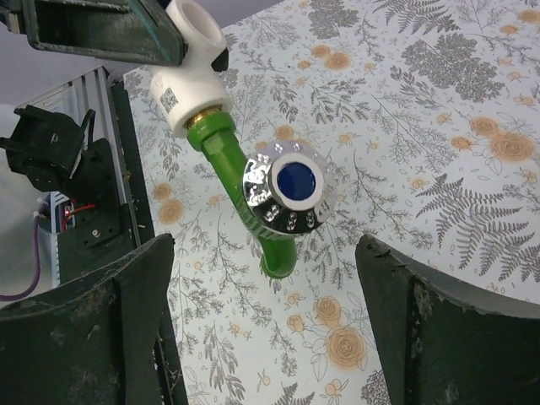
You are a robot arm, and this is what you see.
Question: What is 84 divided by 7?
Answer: 12

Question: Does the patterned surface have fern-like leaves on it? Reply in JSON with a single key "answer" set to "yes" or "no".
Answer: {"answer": "yes"}

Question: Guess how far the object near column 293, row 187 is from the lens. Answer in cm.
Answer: 14.7

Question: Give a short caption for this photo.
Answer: Green and white pipe-like object over a floral surface

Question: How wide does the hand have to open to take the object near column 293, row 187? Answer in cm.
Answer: 1.7

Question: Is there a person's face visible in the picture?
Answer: No, there isn't

